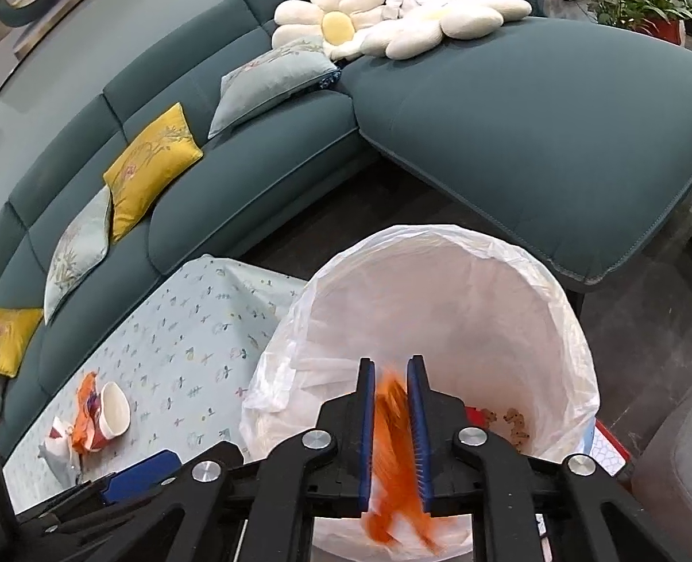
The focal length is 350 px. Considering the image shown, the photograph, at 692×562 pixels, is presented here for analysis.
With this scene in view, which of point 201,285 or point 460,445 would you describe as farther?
point 201,285

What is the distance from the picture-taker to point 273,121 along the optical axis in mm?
922

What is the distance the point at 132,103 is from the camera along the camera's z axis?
45.80 inches

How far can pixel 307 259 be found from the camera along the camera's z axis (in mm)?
1129

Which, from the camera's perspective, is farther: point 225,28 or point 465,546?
point 225,28

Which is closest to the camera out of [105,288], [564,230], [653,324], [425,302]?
[425,302]

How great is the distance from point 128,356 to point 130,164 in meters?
0.869

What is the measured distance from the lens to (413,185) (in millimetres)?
1127

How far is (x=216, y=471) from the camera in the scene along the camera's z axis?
68mm

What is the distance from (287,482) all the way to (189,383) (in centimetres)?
35.0

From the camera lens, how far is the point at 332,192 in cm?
129.7

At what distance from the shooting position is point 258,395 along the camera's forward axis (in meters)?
0.264

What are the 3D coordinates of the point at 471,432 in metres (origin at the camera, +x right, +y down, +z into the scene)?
(0.029, 0.036, 0.075)

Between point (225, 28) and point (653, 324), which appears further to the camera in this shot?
point (225, 28)

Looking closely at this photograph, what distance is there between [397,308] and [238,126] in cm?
92.8

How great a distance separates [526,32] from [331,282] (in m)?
0.794

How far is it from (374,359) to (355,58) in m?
1.083

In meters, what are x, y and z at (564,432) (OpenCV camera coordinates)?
(0.118, 0.085, 0.157)

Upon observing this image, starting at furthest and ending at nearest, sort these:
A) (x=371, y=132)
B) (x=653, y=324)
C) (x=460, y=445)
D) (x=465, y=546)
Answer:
(x=371, y=132) → (x=653, y=324) → (x=465, y=546) → (x=460, y=445)

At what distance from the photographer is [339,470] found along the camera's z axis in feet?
0.239

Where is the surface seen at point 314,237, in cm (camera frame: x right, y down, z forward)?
(-10.4, -14.3, 118.2)

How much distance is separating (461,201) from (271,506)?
1.870 feet

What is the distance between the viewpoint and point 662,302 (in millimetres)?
528
